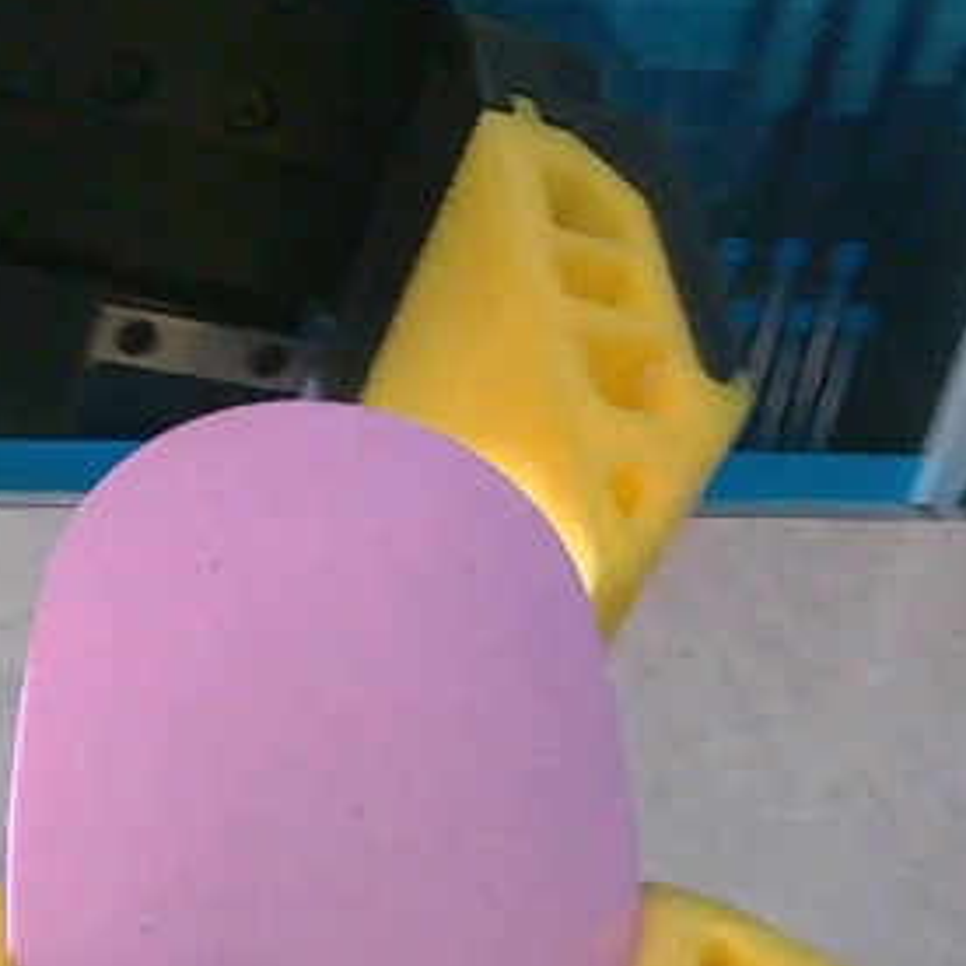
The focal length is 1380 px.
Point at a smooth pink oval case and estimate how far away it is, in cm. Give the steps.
Location: (327, 848)
Opposite edges: (8, 848), (638, 848)
Size in the image = 638 − 8 = 630 px
Physical size ≈ 3.9 cm
Depth = focal length × physical size ÷ size in the image = 1380 × 3.9 ÷ 630 = 8.5 cm
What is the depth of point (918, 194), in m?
0.804
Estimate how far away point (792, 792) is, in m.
0.605
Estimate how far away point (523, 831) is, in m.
0.085
